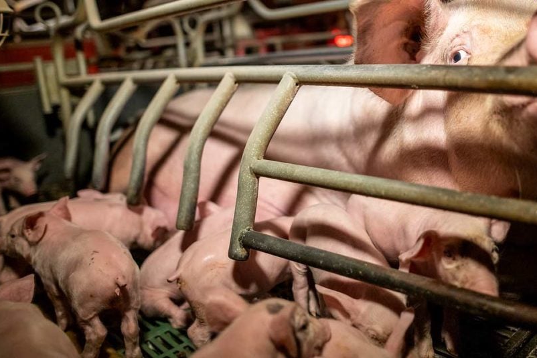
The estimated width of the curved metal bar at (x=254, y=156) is 31 millimetres.
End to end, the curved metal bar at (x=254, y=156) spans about 308 millimetres.
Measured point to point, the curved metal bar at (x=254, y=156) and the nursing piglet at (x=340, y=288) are 265 millimetres apart.
